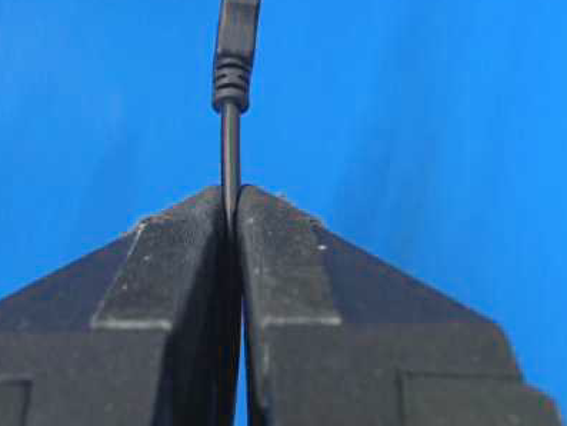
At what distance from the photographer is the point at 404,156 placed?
238mm

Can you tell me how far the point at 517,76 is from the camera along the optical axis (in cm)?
25.1

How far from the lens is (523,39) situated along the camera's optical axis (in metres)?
0.256

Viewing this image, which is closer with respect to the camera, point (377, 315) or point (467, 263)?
point (377, 315)

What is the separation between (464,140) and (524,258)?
0.034 metres

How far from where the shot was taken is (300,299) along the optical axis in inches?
3.68

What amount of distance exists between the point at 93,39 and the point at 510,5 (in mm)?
116

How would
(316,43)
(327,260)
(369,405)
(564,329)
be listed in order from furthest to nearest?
(316,43) → (564,329) → (327,260) → (369,405)

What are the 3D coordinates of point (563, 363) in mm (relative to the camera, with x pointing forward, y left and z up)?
(219, -64, -35)

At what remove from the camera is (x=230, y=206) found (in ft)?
0.505

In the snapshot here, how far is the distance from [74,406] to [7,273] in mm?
156

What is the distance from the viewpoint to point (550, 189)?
23.6 cm

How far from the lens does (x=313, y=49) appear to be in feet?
0.819

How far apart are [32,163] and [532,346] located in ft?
0.420

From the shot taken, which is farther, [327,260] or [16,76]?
[16,76]

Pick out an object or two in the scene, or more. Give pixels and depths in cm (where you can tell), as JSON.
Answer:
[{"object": "wire", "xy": [230, 156]}, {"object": "plug", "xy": [239, 7], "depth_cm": 16.6}]

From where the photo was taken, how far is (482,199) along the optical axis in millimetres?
234

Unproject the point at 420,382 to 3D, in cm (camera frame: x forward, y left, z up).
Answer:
(7.3, -1.1, -1.3)
